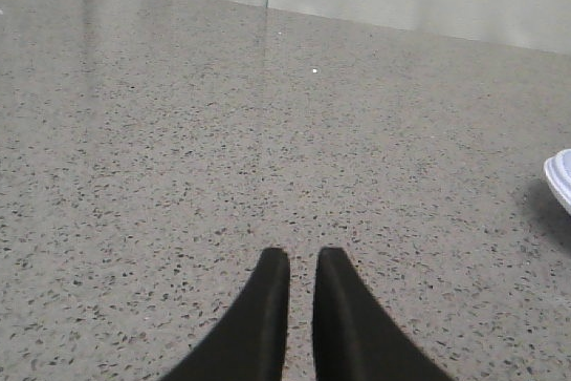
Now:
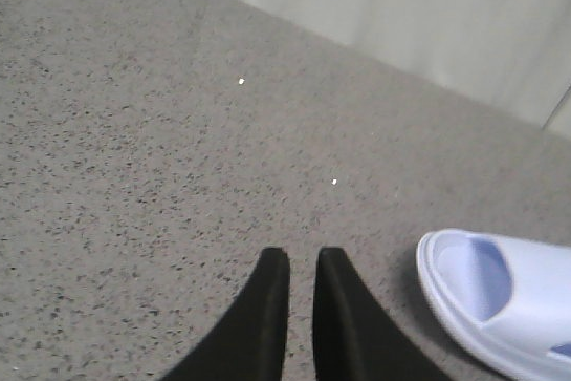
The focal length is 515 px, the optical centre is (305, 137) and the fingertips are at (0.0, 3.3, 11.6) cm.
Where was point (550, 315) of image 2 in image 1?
out of view
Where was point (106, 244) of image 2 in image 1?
[216, 209]
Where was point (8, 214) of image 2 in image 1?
[119, 196]
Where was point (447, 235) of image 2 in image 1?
out of view
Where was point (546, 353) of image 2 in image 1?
out of view
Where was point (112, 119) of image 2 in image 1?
[200, 114]
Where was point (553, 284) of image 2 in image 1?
out of view
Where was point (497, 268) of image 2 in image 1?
out of view
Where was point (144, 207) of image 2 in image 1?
[245, 177]
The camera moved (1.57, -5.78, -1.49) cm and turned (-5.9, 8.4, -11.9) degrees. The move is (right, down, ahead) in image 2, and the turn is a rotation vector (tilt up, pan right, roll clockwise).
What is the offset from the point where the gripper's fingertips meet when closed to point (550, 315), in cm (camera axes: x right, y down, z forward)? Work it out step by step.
Match in image 1: out of view, so can't triangulate
Depth by eye ≈ 28.1 cm
Right of the camera ≈ 13.2 cm
Down from the camera ≈ 9.6 cm
From the fingertips = (right, down, depth) - fingertips = (13.2, 9.6, 28.1) - (0.0, 3.3, 11.6) = (13.2, 6.3, 16.5) cm
Would the fingertips close on that exact spot? no
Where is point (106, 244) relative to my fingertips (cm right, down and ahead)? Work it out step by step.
Match in image 1: (216, 209)
Lens distortion: small
Corrected for the turn = (216, 209) rotated by (5.9, -8.4, 11.9) degrees = (129, 129)
Parallax in y = 129 - 244 = -115 px
Pixels from centre = 129 - 137 = -8 px
Depth = (focal length * move down - pixels from centre * move ahead) / parallax = (515 * (-5.78) - (-8) * (-1.49)) / (-115) = (-2976.7 - 11.92) / (-115) = -2988.62 / (-115) = 26.0 cm
Right of the camera = (x - centre x) * depth / focal length = (106 - 305) * 26.0 / 515 = -10.0 cm
Down from the camera = (y - centre y) * depth / focal length = (244 - 137) * 26.0 / 515 = 5.4 cm
From the fingertips = (right, down, depth) - fingertips = (-10.0, 5.4, 26.0) - (0.0, 3.3, 11.6) = (-10.0, 2.1, 14.4) cm
Would the fingertips close on that exact spot? no
